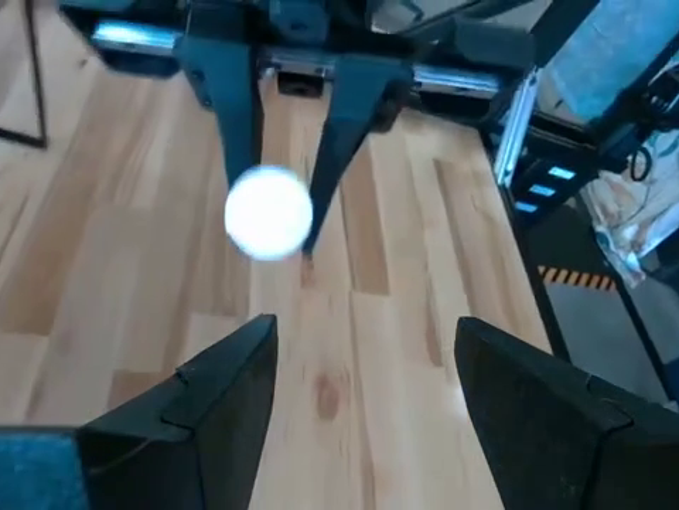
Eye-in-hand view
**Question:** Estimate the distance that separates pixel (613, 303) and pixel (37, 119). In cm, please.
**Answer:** 219.8

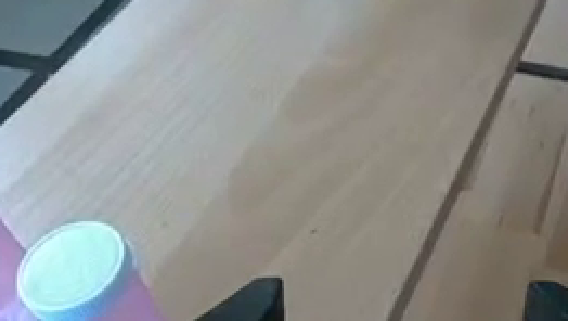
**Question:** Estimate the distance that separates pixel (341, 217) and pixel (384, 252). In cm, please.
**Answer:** 2.2

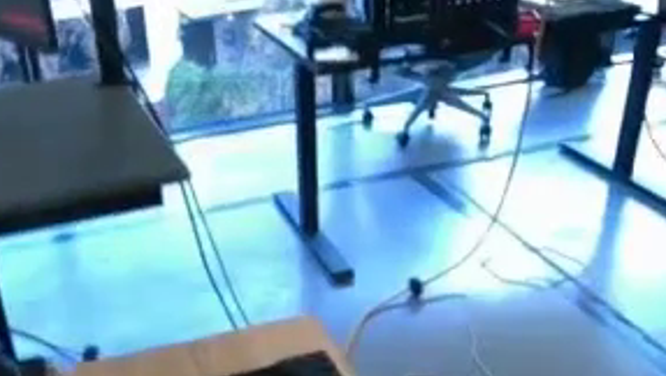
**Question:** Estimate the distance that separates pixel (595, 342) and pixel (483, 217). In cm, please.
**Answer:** 83.9

